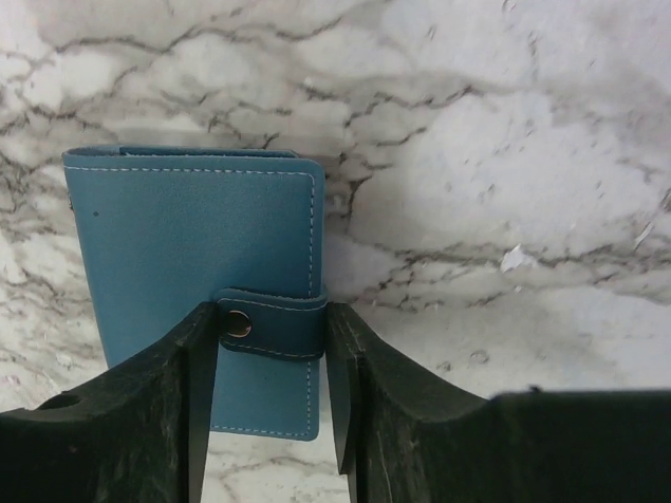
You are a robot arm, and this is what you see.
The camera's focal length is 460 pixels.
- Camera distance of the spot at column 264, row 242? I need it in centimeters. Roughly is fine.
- 13cm
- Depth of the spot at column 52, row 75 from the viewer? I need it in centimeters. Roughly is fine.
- 13cm
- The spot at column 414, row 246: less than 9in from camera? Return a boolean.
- true
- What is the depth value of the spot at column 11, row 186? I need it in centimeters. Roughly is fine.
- 15cm
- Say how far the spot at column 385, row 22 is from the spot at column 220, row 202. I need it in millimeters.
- 65mm
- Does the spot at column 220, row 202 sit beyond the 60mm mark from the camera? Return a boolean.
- true
